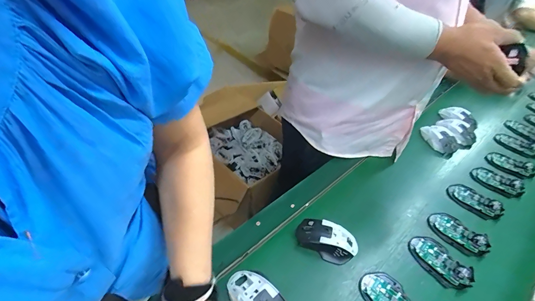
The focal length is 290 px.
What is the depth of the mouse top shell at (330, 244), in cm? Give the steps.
Edge pixels: (300, 223), (355, 256)
Physical size ≈ 12.1 cm
Size in pixels = √((355 − 300)² + (256 − 223)²) = 64 px
Distance = focal length × physical size / size in pixels = 290 × 12.1 / 64 = 54.8 cm
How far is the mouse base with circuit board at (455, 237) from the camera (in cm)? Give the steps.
Edge pixels: (427, 217), (489, 251)
Physical size ≈ 14.9 cm
Size in pixels = √((489 − 427)² + (251 − 217)²) = 71 px
Distance = focal length × physical size / size in pixels = 290 × 14.9 / 71 = 60.9 cm
